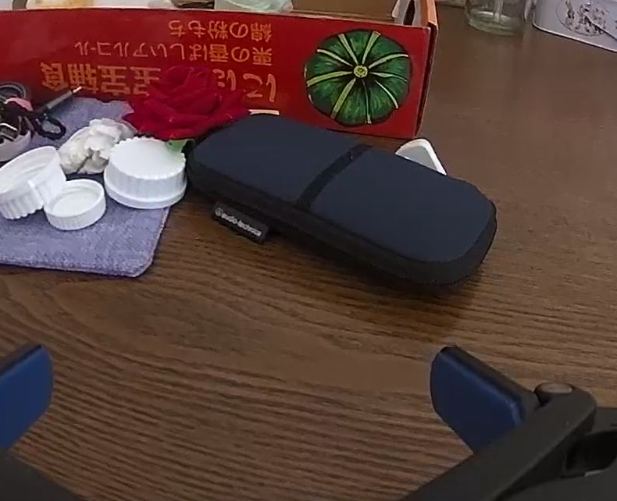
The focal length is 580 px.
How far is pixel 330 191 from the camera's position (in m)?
0.244

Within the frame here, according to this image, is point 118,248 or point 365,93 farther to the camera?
point 365,93

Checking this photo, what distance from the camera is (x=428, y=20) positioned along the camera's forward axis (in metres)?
0.295

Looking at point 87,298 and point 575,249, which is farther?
point 575,249

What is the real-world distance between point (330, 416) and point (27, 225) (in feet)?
0.548

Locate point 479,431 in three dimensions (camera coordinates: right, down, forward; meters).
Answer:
(0.034, 0.035, 0.107)

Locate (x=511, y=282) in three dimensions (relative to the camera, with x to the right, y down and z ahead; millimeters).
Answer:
(91, 15, 249)

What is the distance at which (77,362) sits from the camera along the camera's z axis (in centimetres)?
20.1

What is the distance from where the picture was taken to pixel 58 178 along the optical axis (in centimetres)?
25.4

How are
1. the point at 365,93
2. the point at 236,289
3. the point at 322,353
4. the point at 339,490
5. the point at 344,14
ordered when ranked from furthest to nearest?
the point at 344,14 → the point at 365,93 → the point at 236,289 → the point at 322,353 → the point at 339,490

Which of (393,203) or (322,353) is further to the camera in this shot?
(393,203)

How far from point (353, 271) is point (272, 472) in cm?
9.9

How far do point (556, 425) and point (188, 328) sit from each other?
16.3cm

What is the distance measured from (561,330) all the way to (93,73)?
11.66 inches

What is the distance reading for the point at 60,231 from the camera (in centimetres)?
25.0

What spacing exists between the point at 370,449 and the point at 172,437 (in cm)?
6.5

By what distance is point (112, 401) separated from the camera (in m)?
0.190

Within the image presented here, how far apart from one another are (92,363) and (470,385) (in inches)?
5.66

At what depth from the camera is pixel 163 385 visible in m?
0.197

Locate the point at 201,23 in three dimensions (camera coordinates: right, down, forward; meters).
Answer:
(-0.057, -0.125, 0.300)

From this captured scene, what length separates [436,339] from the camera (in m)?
0.222

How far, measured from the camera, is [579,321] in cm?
23.2

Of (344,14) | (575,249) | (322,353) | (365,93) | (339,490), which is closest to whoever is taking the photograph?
(339,490)
